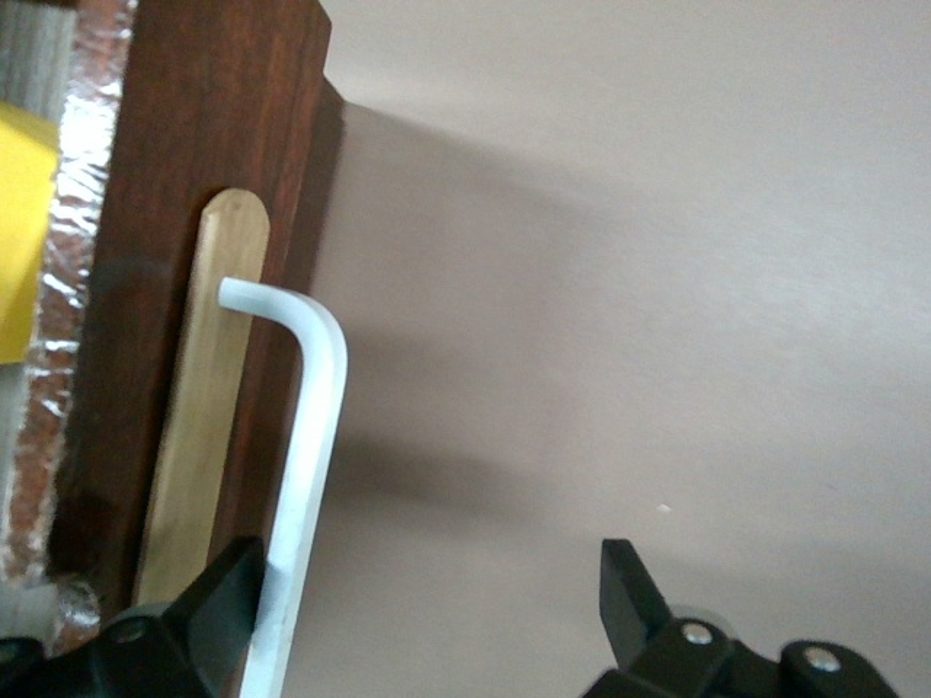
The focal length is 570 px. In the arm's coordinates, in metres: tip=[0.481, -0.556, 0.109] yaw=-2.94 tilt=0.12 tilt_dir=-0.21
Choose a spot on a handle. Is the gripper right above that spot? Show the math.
Handle: pixel (313, 435)
Going straight down, the gripper lands at: (477, 470)
Offset right in the image ≈ -0.022 m
Offset up in the image ≈ 0.044 m
Image right, in the arm's axes = (cos(yaw), sin(yaw)) = (cos(-2.94), sin(-2.94)) = (-0.980, -0.200)
Image up, in the arm's axes = (-sin(yaw), cos(yaw)) = (0.200, -0.980)
Move = offset right × image right + offset up × image up = -0.022 × (-0.980, -0.200) + 0.044 × (0.200, -0.980) = (0.030, -0.039) m
Target = tip + move = (0.481, -0.556) + (0.030, -0.039) = (0.511, -0.595) m
Distance to move = √(0.030² + (-0.039)²) = 0.049 m
Lined up (within 0.02 m)? 0.049 ≥ 0.02, so no
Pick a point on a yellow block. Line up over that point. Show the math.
Yellow block: pixel (22, 218)
Going straight down, the gripper lands at: (477, 470)
Offset right in the image ≈ -0.129 m
Offset up in the image ≈ 0.107 m
Image right, in the arm's axes = (cos(yaw), sin(yaw)) = (cos(-2.94), sin(-2.94)) = (-0.980, -0.200)
Image up, in the arm's axes = (-sin(yaw), cos(yaw)) = (0.200, -0.980)
Move = offset right × image right + offset up × image up = -0.129 × (-0.980, -0.200) + 0.107 × (0.200, -0.980) = (0.148, -0.079) m
Target = tip + move = (0.481, -0.556) + (0.148, -0.079) = (0.629, -0.635) m
Distance to move = √(0.148² + (-0.079)²) = 0.168 m
Lined up before the move (within 0.02 m)? 0.168 ≥ 0.02, so no
